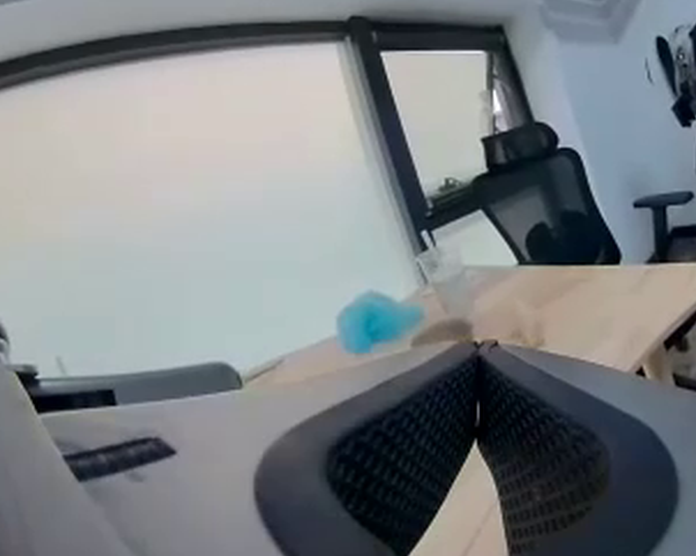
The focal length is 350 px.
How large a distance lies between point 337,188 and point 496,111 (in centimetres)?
108.9

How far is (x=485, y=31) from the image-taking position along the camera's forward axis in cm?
137.9

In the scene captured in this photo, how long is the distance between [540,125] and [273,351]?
1.284 m

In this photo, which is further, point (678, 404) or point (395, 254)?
point (395, 254)

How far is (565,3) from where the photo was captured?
127.7 centimetres

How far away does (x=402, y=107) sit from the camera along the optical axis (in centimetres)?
144.3

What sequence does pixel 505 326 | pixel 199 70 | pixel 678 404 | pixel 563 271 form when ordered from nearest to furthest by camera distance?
pixel 678 404 < pixel 505 326 < pixel 563 271 < pixel 199 70

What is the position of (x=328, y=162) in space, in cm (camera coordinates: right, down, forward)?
(-8.7, -41.5, 127.9)

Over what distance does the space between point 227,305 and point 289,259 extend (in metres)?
0.248

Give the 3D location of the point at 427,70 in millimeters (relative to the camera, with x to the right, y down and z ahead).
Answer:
(331, -987, 1448)

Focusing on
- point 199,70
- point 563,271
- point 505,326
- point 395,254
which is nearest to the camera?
point 505,326

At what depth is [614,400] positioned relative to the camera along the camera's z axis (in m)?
0.069

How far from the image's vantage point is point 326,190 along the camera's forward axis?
128.4 cm

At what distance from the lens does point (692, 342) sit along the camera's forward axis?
0.994 m

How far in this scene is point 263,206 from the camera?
122.0 cm

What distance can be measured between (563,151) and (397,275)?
2.762 ft

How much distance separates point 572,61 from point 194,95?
1.766 metres

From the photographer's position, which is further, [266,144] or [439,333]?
[266,144]

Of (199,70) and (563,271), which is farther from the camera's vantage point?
(199,70)

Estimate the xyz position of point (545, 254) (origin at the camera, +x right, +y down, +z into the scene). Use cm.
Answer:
(68.5, -5.1, 111.0)

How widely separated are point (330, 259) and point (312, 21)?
35.44 inches

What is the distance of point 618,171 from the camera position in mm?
1438

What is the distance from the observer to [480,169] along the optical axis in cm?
172.2
